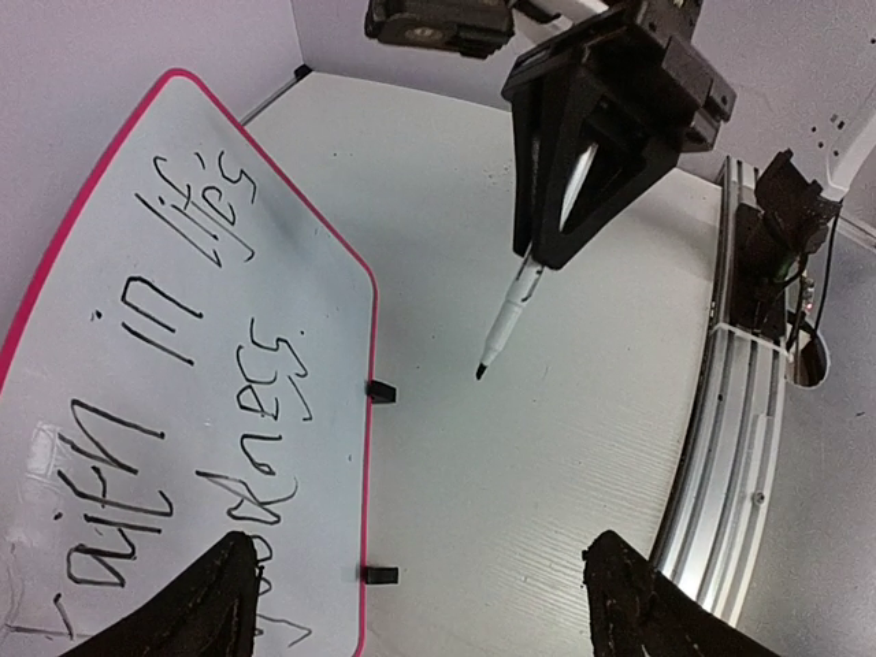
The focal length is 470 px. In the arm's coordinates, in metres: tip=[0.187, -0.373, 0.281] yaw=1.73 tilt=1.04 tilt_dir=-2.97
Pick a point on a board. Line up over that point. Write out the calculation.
Board: at (186, 356)
Spot straight below the gripper: (434, 588)
Offset right in the image ~ -0.128 m
Offset up in the image ~ 0.100 m
Image right, in the arm's axes = (cos(yaw), sin(yaw)) = (cos(1.73), sin(1.73)) = (-0.159, 0.987)
Image up, in the arm's axes = (-sin(yaw), cos(yaw)) = (-0.987, -0.159)
Move = offset right * image right + offset up * image up = -0.128 * (-0.159, 0.987) + 0.100 * (-0.987, -0.159) = (-0.078, -0.142) m
Target = tip + move = (0.187, -0.373) + (-0.078, -0.142) = (0.109, -0.515) m
Distance to move = sqrt((-0.078)**2 + (-0.142)**2) = 0.162 m
Lined up already (within 0.02 m)? 0.162 >= 0.02, so no
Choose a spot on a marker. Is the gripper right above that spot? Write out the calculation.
Marker: at (524, 284)
Spot straight below the gripper: (434, 588)
Offset right in the image ~ 0.039 m
Offset up in the image ~ 0.108 m
Image right, in the arm's axes = (cos(yaw), sin(yaw)) = (cos(1.73), sin(1.73)) = (-0.159, 0.987)
Image up, in the arm's axes = (-sin(yaw), cos(yaw)) = (-0.987, -0.159)
Move = offset right * image right + offset up * image up = 0.039 * (-0.159, 0.987) + 0.108 * (-0.987, -0.159) = (-0.113, 0.021) m
Target = tip + move = (0.187, -0.373) + (-0.113, 0.021) = (0.074, -0.352) m
Distance to move = sqrt((-0.113)**2 + 0.021**2) = 0.115 m
Lined up (within 0.02 m)? 0.115 >= 0.02, so no
